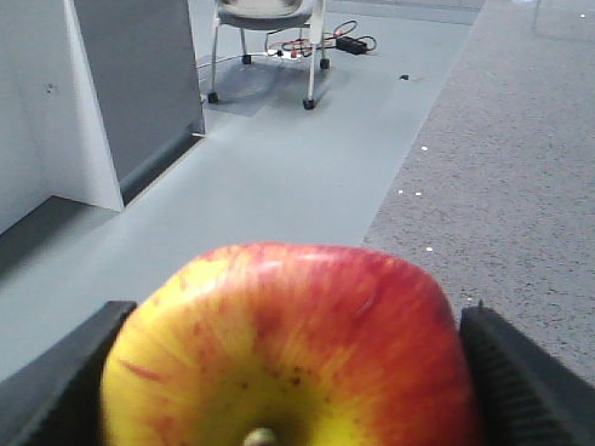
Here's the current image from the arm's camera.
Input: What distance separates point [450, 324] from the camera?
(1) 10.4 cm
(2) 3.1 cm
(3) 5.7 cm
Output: 1
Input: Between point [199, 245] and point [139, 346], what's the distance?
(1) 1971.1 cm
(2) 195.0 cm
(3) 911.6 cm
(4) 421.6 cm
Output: 2
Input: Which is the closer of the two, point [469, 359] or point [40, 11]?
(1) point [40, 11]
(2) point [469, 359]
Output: 2
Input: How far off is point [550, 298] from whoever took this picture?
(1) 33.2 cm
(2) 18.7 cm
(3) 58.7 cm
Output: 3
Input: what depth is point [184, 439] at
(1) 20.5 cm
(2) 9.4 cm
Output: 2
